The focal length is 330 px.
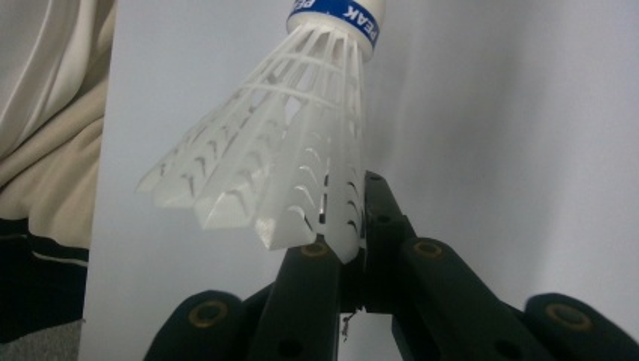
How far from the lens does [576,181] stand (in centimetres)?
18.3

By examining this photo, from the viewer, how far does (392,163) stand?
18.3 cm

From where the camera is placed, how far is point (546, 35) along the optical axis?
176mm

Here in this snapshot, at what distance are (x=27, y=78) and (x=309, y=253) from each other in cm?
24.5

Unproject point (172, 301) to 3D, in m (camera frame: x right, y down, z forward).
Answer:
(-0.085, 0.071, 0.190)

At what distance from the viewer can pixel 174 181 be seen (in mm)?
67

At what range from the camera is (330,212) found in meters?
0.076

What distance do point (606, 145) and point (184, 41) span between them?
24.0cm

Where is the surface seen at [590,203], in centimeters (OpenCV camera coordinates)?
(15.4, 1.3, 18.5)

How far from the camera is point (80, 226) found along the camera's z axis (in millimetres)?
245

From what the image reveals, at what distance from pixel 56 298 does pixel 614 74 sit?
1.441 ft

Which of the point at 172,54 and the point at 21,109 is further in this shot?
the point at 21,109

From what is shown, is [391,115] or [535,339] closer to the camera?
[535,339]

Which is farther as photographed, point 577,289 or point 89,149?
point 89,149

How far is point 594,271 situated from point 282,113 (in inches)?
8.54

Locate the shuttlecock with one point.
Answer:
(302, 151)

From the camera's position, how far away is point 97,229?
7.37 inches

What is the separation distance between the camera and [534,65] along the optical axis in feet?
0.584
